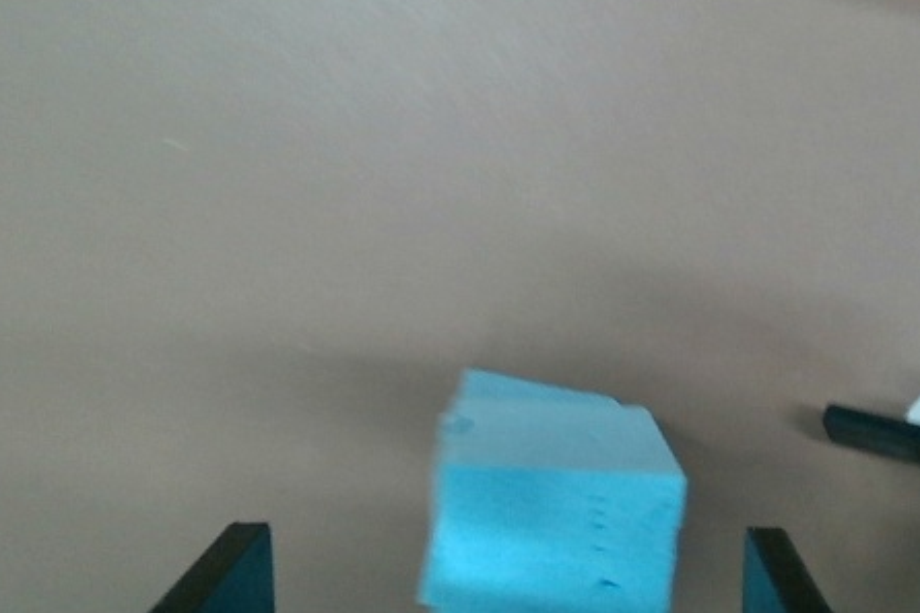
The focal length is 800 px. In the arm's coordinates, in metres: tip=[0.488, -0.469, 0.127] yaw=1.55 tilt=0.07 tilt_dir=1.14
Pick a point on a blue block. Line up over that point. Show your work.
Blue block: at (547, 574)
Where the gripper would land: (511, 523)
Offset right in the image ≈ 0.008 m
Offset up in the image ≈ -0.012 m
Image right, in the arm's axes = (cos(yaw), sin(yaw)) = (cos(1.55), sin(1.55)) = (0.021, 1.000)
Image up, in the arm's axes = (-sin(yaw), cos(yaw)) = (-1.000, 0.021)
Move = offset right × image right + offset up × image up = 0.008 × (0.021, 1.000) + (-0.012) × (-1.000, 0.021) = (0.012, 0.008) m
New position = tip + move = (0.488, -0.469) + (0.012, 0.008) = (0.500, -0.461) m
Length of the move = √(0.012² + 0.008²) = 0.014 m
Lined up to begin with (within 0.02 m)? 0.014 < 0.02, so yes
